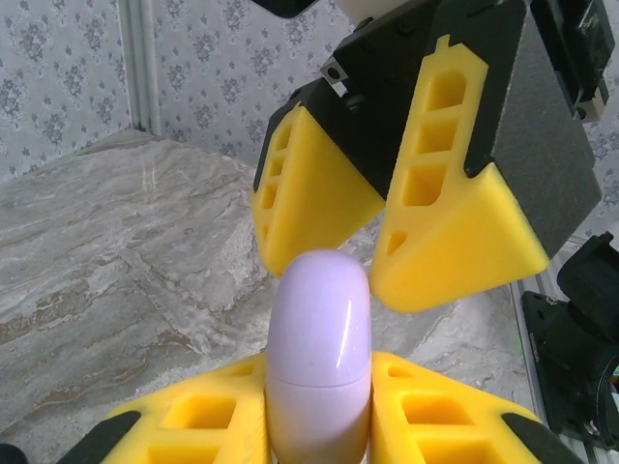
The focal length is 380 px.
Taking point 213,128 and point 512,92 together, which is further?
point 213,128

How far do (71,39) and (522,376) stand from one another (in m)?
0.791

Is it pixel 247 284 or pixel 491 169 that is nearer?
pixel 491 169

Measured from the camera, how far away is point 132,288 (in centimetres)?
41.3

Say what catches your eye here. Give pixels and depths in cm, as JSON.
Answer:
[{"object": "lavender charging case", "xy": [319, 338], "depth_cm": 6.6}]

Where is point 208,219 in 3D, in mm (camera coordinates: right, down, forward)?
(-150, -18, 538)

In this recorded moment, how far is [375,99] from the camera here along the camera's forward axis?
14.9cm

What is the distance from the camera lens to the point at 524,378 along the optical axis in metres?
0.402

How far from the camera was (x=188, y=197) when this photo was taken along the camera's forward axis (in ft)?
1.883

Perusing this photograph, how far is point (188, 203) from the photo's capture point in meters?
0.562

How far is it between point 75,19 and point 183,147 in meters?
0.250

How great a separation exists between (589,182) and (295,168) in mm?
90

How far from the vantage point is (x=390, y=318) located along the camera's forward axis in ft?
1.444

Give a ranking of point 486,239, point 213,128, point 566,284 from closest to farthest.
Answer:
point 486,239 < point 566,284 < point 213,128

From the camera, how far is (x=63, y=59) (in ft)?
1.952

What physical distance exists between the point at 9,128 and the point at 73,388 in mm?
433

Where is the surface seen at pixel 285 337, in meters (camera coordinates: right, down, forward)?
(-0.005, 0.019, 0.068)

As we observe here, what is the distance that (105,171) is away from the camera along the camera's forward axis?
59.8cm
